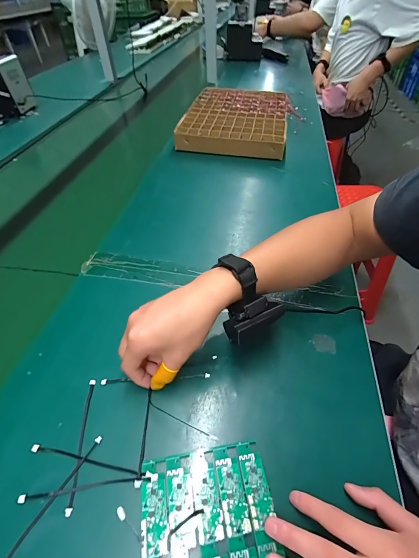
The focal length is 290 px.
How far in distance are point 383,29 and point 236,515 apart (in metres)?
1.621

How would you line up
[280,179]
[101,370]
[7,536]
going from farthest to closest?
[280,179] > [101,370] > [7,536]

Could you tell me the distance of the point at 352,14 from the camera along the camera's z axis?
3.861 feet

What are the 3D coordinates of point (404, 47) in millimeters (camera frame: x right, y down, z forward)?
(784, -929, 1168)

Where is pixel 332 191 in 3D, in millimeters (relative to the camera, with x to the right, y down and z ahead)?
(282, -198, 662)

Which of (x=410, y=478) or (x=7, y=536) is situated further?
(x=410, y=478)

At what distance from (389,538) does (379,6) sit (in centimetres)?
161.3

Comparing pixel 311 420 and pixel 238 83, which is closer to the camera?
pixel 311 420

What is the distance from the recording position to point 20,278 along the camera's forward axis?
48.4cm

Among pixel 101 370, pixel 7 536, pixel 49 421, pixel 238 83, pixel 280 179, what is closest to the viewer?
pixel 7 536

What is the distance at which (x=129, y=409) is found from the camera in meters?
0.331

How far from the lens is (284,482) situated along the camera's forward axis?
0.285 meters

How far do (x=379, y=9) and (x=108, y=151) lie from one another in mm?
1189

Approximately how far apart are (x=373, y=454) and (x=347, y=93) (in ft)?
4.896

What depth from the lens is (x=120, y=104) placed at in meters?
1.272

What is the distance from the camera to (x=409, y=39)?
1137mm

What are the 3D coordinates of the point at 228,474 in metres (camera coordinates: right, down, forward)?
(0.019, 0.194, 0.286)

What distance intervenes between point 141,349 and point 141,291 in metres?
0.167

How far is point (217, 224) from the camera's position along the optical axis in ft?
1.858

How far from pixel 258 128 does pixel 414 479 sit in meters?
0.790

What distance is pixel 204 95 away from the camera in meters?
0.960

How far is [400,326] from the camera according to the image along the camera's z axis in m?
1.211
